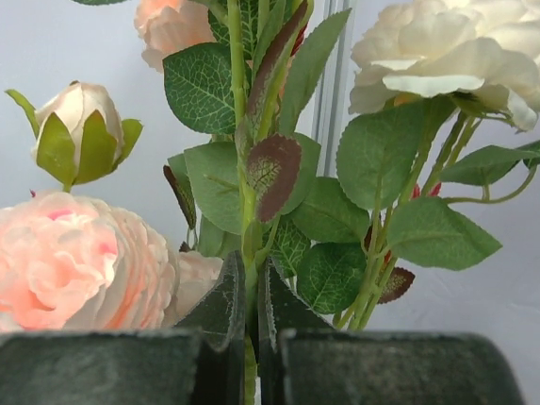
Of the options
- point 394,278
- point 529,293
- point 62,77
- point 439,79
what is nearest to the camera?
point 439,79

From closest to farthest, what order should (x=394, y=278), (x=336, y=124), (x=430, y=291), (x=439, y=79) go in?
(x=439, y=79)
(x=394, y=278)
(x=430, y=291)
(x=336, y=124)

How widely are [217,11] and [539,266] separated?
0.957ft

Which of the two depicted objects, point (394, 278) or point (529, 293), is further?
point (529, 293)

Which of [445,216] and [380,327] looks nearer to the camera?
[445,216]

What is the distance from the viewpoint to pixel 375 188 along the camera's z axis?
15.5 cm

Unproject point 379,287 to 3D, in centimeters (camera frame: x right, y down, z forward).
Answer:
(5.1, 4.0, 17.3)

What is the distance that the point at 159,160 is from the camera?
46.9 centimetres

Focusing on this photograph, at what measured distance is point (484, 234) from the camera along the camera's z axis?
14.1cm

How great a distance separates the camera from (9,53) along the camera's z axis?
382 millimetres

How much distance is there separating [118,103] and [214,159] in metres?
0.35

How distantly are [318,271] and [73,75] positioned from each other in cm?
38.2

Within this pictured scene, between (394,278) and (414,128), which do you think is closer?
(414,128)

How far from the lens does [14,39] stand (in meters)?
0.38

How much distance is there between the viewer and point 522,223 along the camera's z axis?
289mm

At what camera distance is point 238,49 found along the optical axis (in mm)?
114

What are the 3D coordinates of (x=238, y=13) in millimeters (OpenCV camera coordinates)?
(-9, -56, 111)

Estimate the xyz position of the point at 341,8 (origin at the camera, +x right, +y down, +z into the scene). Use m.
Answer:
(0.092, -0.248, 0.478)

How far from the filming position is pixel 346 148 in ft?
0.50

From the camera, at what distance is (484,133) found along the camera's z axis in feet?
1.05

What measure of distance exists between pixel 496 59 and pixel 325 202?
81 mm

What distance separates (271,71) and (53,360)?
86mm

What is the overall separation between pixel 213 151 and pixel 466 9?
100 millimetres
